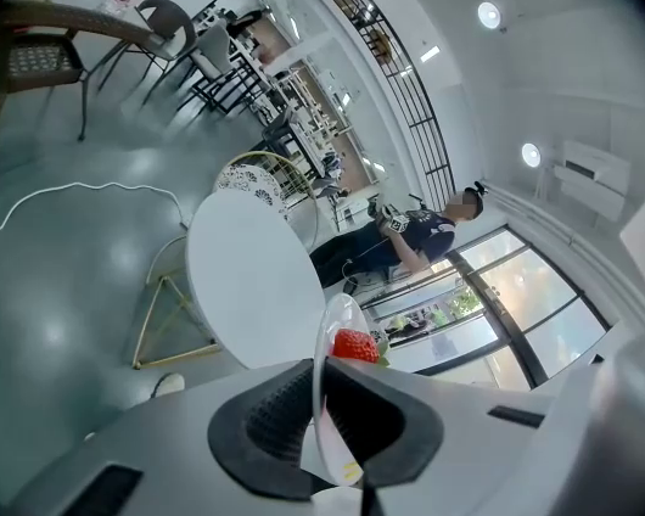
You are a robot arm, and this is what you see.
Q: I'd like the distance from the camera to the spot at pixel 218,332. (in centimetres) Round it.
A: Maybe 22 centimetres.
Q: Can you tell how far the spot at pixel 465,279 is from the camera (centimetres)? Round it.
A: That's 345 centimetres.
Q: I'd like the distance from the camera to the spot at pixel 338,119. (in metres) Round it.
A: I'd estimate 3.96 metres.
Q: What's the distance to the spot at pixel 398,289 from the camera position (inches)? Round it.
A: That's 144 inches.
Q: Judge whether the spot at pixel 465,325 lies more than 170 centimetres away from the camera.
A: yes
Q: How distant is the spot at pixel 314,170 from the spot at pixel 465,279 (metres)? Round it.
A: Looks like 3.85 metres.
